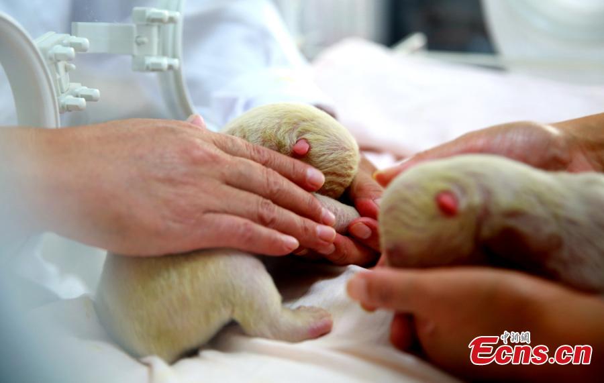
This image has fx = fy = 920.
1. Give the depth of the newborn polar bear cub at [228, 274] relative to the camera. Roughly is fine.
53 cm
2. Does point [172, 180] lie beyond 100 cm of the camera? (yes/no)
no
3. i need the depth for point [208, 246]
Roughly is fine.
54 cm
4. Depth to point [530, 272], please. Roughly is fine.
49 cm
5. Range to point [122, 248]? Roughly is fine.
54 cm
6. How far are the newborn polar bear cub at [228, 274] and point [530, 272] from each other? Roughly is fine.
17 cm
